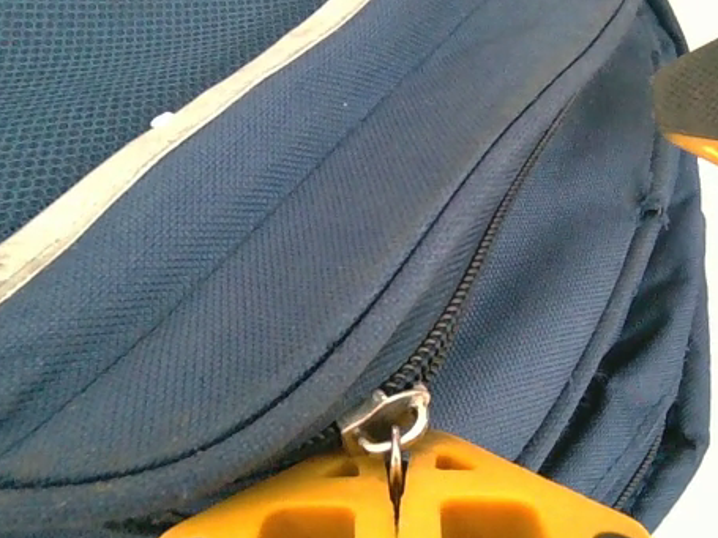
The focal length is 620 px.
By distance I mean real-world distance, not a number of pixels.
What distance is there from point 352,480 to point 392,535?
0.042ft

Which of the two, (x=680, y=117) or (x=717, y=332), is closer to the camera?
(x=680, y=117)

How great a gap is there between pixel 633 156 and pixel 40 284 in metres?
0.138

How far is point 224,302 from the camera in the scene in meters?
0.087

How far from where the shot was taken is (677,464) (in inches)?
6.68

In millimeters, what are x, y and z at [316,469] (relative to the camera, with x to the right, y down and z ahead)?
(-5, 26, 80)

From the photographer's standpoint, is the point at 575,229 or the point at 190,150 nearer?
the point at 190,150

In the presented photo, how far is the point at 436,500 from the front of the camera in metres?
0.071

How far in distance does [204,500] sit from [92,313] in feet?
0.093

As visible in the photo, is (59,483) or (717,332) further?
(717,332)

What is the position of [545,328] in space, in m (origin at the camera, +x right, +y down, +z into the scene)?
(0.039, 0.012, 0.127)

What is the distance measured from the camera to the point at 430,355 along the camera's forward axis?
9.0 centimetres

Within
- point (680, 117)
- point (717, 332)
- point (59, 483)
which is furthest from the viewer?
point (717, 332)

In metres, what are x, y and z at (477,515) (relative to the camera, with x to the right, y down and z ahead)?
(0.014, 0.029, 0.072)

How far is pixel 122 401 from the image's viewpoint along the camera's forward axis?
8.1cm

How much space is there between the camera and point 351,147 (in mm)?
103

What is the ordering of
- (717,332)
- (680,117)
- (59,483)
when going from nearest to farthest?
(59,483)
(680,117)
(717,332)

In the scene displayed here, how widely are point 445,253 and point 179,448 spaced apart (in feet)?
0.152

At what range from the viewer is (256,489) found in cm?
7.6

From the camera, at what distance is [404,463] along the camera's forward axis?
0.081 meters

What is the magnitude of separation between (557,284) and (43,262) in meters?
0.098

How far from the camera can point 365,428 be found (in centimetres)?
8.4
